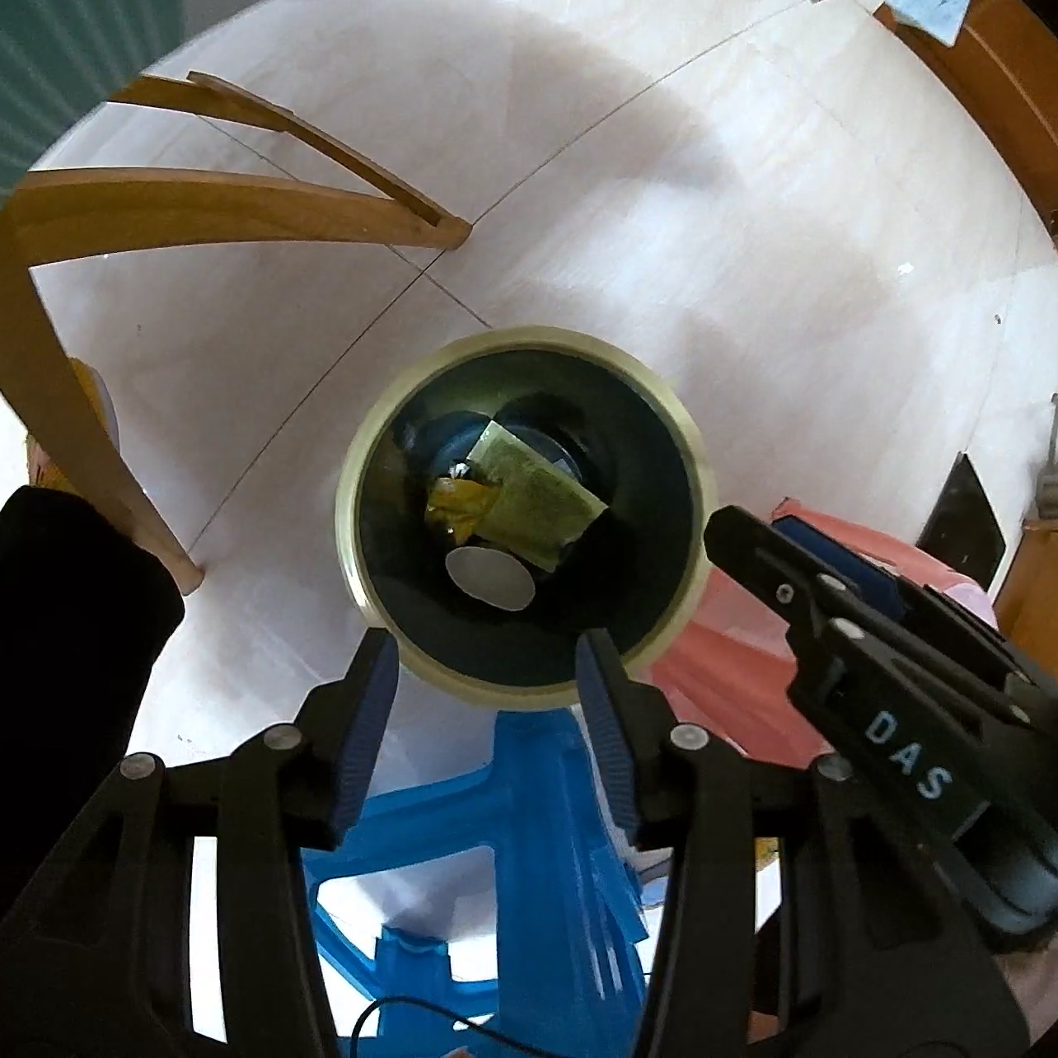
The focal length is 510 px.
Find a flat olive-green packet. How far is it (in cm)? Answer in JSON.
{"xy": [545, 492], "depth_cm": 51.4}
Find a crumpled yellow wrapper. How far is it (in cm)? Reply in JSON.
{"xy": [456, 515], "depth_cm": 50.5}
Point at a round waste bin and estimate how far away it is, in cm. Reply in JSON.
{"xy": [572, 605], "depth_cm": 47.8}
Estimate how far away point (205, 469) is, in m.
0.60
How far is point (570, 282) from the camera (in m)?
0.60
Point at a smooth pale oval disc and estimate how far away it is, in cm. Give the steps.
Location: (491, 577)
Opposite edges: (446, 558), (534, 593)
Apparent size = sqrt((534 - 446)^2 + (593 - 558)^2) = 95 px
True size: about 9.7 cm
Depth = focal length * true size / apparent size = 510 * 9.7 / 95 = 52.1 cm
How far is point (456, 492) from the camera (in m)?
0.50
